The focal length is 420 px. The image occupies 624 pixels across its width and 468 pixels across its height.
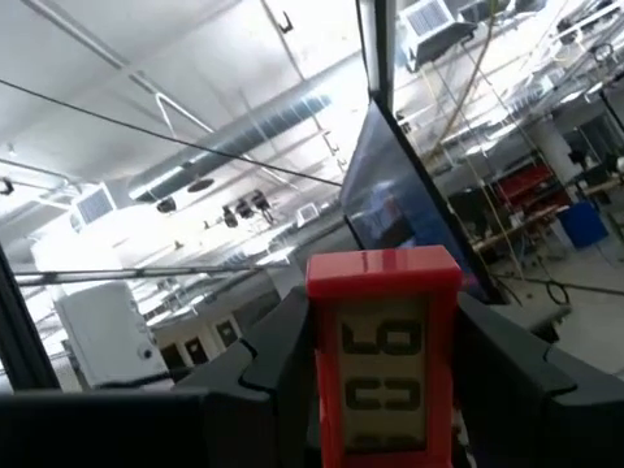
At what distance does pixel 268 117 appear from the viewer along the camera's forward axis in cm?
363.5

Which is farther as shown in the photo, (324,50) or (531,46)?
(531,46)

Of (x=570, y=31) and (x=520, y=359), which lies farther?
(x=570, y=31)

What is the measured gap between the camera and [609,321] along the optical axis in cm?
327.9

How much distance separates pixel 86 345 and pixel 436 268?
4.388 meters

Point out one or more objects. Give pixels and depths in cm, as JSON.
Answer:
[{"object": "block", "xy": [380, 351], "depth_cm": 9.3}]

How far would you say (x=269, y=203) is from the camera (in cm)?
488.3

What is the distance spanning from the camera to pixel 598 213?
4.981m

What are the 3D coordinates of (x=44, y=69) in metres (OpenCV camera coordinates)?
(-1.539, -0.950, 2.529)

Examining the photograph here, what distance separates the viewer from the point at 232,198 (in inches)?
193.24

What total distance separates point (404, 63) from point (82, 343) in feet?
12.143

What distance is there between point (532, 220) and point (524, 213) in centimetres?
14.9

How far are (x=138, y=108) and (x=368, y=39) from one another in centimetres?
191.7

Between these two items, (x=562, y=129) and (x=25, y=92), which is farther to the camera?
(x=562, y=129)

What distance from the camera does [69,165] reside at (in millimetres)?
3429

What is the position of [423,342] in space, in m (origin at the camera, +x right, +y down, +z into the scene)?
(0.025, 0.024, 0.092)

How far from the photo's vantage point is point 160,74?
293.6cm

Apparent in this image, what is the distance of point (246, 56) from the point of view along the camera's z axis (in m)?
3.106
